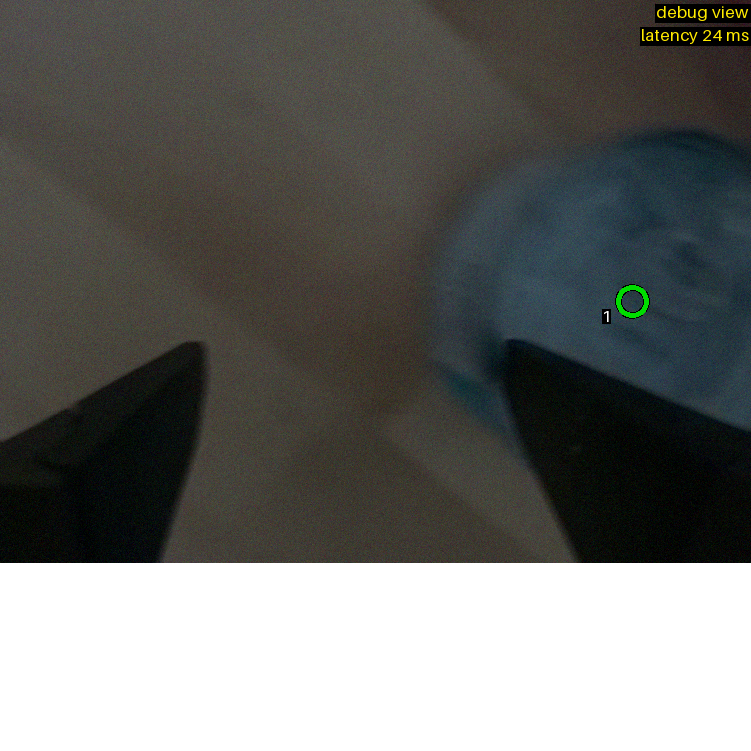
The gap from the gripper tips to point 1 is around 7.9 cm.
